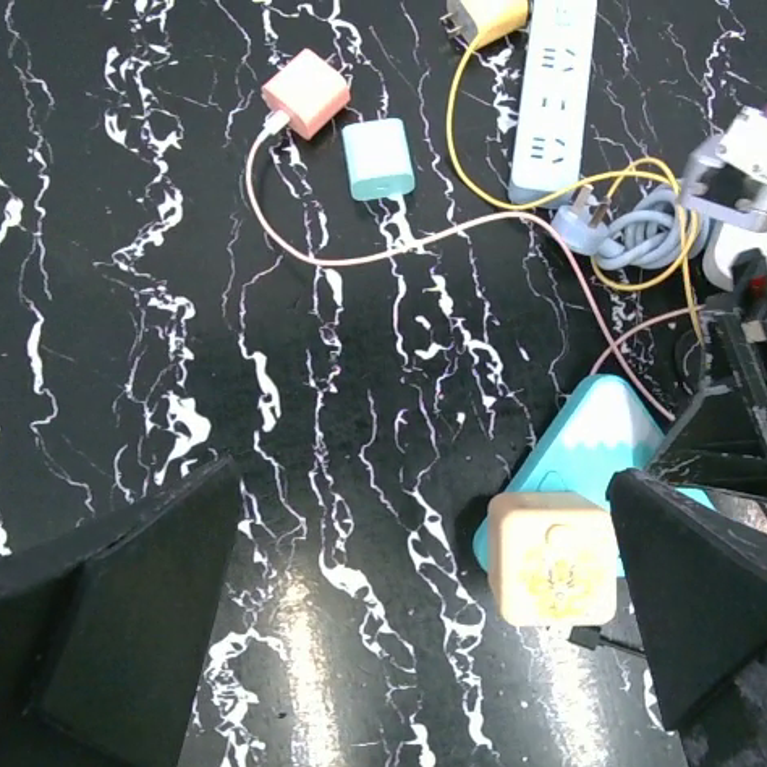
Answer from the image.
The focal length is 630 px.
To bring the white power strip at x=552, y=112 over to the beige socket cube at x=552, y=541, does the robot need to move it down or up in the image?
Down.
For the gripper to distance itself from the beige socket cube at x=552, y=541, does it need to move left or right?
Left.
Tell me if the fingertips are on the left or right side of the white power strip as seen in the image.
Left.
